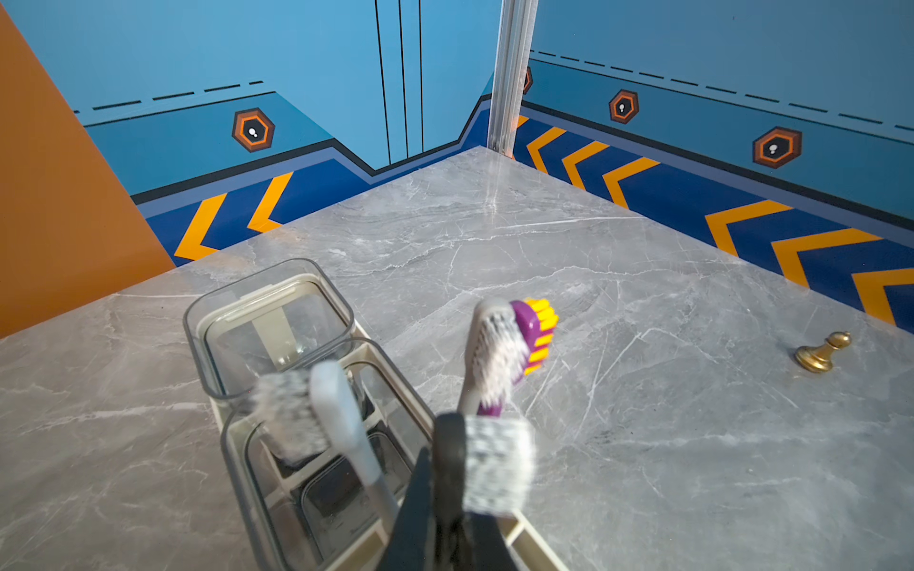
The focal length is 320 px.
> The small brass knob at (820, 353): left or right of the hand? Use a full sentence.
Compared with the jaws, the small brass knob at (820, 353) is off to the right.
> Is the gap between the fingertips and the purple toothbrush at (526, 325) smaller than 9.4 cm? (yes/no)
yes
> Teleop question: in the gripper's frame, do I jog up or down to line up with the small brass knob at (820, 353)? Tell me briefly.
You'd move down.
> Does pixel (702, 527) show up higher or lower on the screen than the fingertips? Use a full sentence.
Pixel (702, 527) is lower in the picture.
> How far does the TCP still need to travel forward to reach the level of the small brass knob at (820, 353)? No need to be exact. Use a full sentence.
The fingertips would draw even with the small brass knob at (820, 353) after a forward move of 17 cm.
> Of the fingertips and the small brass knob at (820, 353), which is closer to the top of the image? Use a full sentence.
The small brass knob at (820, 353) is closer to the top edge than the fingertips.
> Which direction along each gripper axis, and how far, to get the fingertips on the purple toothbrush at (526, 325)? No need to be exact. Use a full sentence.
It's 2 cm right, 4 cm up and 1 cm forward in the gripper's frame.
